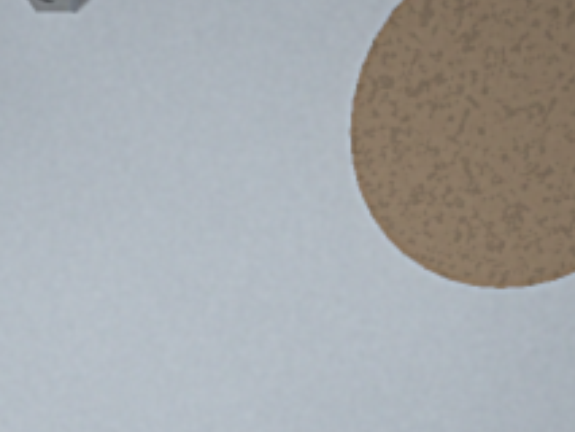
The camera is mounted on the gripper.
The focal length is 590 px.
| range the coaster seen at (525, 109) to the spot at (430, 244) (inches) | 1.7 |
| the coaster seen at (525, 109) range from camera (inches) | 6.3 |
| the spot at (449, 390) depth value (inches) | 7.5 |
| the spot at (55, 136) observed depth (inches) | 7.0 |
